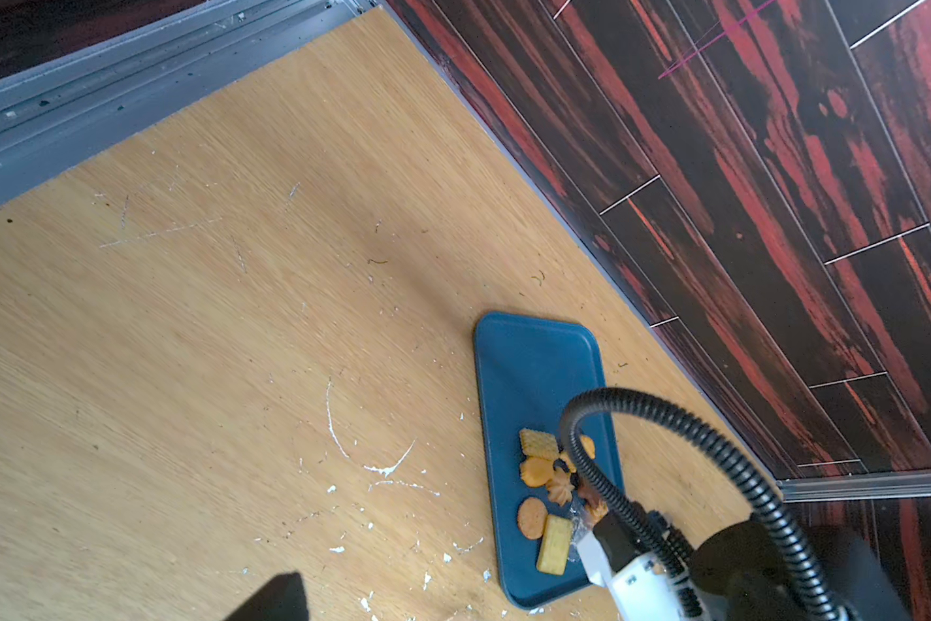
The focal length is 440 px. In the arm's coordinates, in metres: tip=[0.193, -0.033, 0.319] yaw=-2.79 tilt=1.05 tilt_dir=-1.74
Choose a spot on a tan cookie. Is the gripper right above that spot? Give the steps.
Tan cookie: at (530, 520)
Spot straight below the gripper: (224, 557)
Error right in the picture: about 0.286 m
Error up in the picture: about 0.028 m
Picture right, in the arm's axes = (cos(yaw), sin(yaw)) = (cos(-2.79), sin(-2.79)) = (-0.939, -0.344)
Picture up, in the arm's axes = (-sin(yaw), cos(yaw)) = (0.344, -0.939)
Move = error right * picture right + error up * picture up = 0.286 * (-0.939, -0.344) + 0.028 * (0.344, -0.939) = (-0.259, -0.125) m
Target = tip + move = (0.193, -0.033) + (-0.259, -0.125) = (-0.066, -0.158) m
Distance to move = sqrt((-0.259)^2 + (-0.125)^2) = 0.288 m
Lined up (within 0.02 m)? 0.288 >= 0.02, so no
